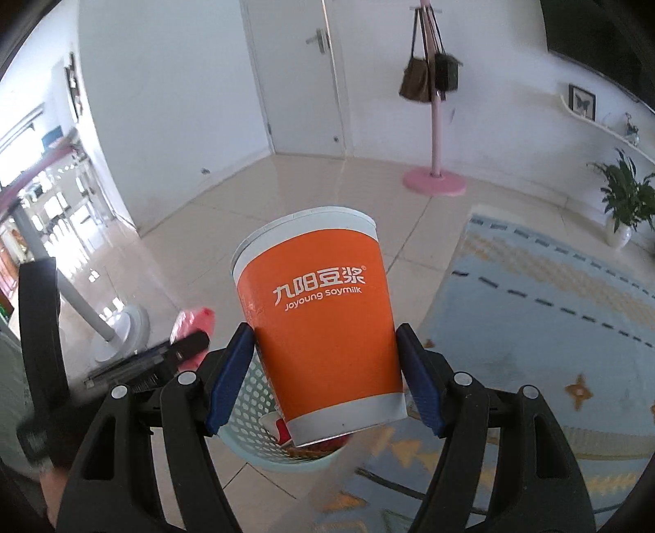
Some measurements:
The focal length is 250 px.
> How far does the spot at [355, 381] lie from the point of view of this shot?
0.090 m.
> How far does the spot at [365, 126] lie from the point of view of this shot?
1.511 m.
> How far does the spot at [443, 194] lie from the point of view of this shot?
1.173 m.
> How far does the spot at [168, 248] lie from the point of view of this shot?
1.192 m.
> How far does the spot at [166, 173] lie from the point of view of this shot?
1.422 m.
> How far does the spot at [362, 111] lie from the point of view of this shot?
1.450 m.
